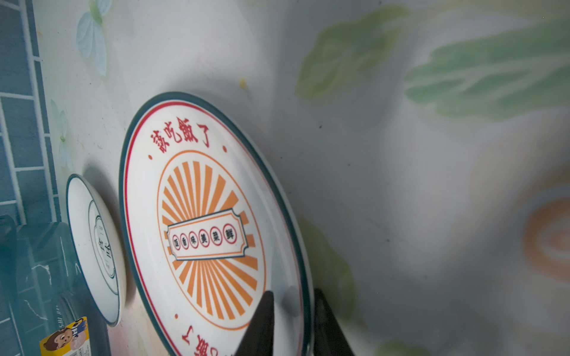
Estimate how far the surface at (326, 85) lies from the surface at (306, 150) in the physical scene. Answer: ~2.5 cm
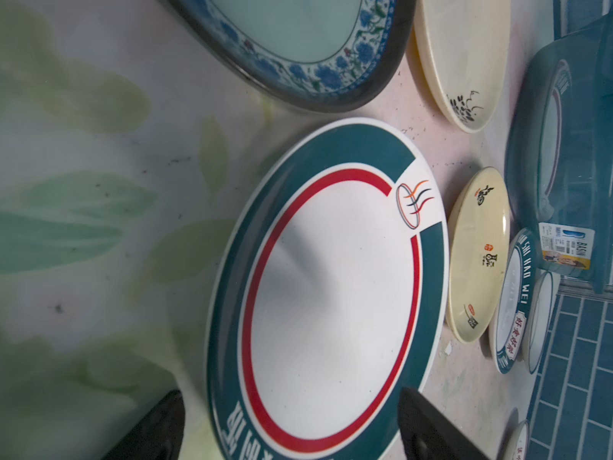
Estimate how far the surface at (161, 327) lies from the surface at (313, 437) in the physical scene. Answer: ~10.4 cm
